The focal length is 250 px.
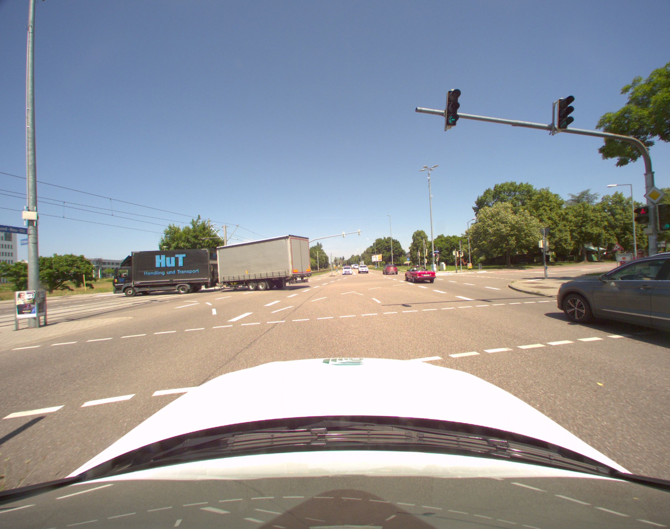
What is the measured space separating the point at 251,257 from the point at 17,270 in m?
41.4

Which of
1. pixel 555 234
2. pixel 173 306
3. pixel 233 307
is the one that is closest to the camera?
pixel 233 307

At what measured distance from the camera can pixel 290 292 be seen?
15787 mm

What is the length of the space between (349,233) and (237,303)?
86.2ft

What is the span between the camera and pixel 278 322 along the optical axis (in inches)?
274

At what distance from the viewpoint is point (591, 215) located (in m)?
47.8

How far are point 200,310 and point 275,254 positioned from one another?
8345 millimetres

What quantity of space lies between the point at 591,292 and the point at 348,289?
1179 centimetres

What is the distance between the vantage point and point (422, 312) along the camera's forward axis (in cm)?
771

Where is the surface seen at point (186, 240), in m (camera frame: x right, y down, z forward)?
(-22.59, -3.35, 37.03)

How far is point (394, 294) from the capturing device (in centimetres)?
1261

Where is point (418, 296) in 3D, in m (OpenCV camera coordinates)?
(3.71, 1.53, 11.78)

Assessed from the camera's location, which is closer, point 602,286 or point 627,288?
point 627,288

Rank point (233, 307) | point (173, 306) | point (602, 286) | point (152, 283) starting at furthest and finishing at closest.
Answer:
point (152, 283)
point (173, 306)
point (233, 307)
point (602, 286)

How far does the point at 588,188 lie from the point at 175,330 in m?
86.0

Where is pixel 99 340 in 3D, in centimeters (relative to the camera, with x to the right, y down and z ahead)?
(-587, 186, 614)

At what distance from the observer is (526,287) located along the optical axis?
1348cm

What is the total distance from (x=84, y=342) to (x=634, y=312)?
11914mm

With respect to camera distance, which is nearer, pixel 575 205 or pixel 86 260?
pixel 86 260

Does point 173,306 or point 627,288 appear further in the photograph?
point 173,306

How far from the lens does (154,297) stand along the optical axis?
20.3m

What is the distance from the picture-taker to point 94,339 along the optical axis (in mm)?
6236

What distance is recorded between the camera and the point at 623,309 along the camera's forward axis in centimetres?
503
